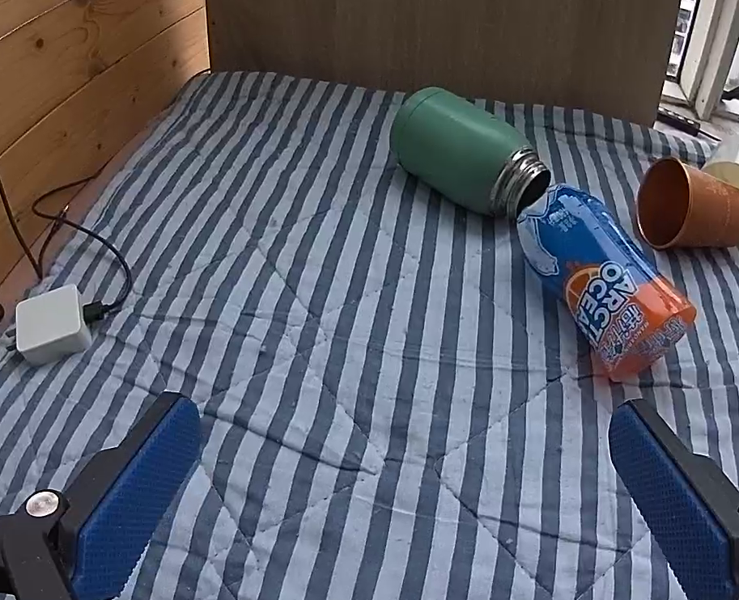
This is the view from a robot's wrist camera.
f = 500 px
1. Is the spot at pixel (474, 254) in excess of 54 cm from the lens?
no
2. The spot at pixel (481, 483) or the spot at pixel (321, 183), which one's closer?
spot at pixel (481, 483)
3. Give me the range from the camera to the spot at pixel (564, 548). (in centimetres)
21.6
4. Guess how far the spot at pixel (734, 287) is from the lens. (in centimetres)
31.7
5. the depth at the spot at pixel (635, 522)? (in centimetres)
22.0
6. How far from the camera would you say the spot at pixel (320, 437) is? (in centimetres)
26.4
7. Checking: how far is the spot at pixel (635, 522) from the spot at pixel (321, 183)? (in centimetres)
34.0
